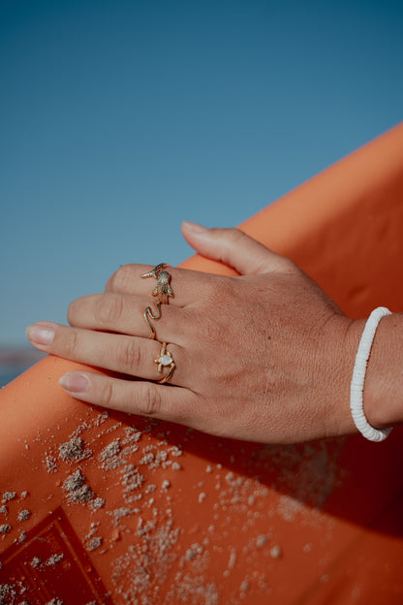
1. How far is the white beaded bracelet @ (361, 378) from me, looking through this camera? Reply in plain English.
The estimated depth of the white beaded bracelet @ (361, 378) from the camera is 34.6cm.
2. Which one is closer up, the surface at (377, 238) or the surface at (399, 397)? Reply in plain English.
Out of the surface at (377, 238) and the surface at (399, 397), closest to the camera is the surface at (399, 397).
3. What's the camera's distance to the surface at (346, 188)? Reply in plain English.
The distance between the lens and the surface at (346, 188) is 44.9cm.
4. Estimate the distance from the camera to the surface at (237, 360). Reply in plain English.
Along the camera's viewing axis, the surface at (237, 360) is 35.1cm out.
